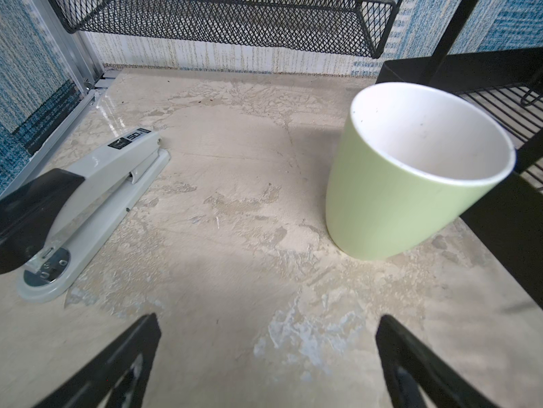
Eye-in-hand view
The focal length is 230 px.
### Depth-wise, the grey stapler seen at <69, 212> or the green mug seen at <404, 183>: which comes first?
The green mug

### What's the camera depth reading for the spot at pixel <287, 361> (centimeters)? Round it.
15 centimetres

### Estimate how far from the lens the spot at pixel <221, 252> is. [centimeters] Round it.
18 centimetres

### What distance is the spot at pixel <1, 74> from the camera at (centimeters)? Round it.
26 centimetres

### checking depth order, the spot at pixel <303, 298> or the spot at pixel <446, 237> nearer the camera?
The spot at pixel <303, 298>

